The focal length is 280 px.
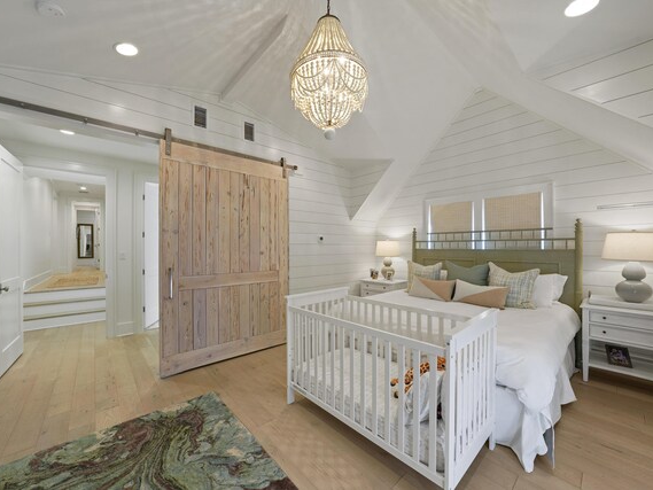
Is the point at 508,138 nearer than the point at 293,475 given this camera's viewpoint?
No

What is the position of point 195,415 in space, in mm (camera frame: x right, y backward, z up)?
(-972, -2066, -1262)

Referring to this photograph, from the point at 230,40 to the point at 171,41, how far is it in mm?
431

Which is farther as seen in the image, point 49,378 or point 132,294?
point 132,294

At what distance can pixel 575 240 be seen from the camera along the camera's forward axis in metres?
2.96

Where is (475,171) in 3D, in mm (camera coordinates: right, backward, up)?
(1847, -3607, 918)

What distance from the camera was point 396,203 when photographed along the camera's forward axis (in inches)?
176

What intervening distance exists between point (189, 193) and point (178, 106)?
0.87 metres

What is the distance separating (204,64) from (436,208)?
320 centimetres

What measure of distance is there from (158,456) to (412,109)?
12.4ft

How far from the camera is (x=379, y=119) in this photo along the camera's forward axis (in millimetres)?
3222

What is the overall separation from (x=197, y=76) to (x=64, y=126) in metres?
1.17

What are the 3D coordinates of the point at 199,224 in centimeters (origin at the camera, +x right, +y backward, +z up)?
(-130, -284, 21)

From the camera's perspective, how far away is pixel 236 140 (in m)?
3.17

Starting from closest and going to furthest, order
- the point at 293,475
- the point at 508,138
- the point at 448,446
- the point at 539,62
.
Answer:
the point at 448,446
the point at 293,475
the point at 539,62
the point at 508,138

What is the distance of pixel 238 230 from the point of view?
3135 millimetres

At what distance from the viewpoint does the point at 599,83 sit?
1986 mm

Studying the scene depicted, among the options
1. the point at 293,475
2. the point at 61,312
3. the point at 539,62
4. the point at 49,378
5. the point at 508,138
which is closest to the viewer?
the point at 293,475

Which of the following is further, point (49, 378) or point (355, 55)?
point (49, 378)

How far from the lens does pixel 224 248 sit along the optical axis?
3.04 meters

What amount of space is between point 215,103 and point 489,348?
329 centimetres

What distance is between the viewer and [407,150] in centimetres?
381

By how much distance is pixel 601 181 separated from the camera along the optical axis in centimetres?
283
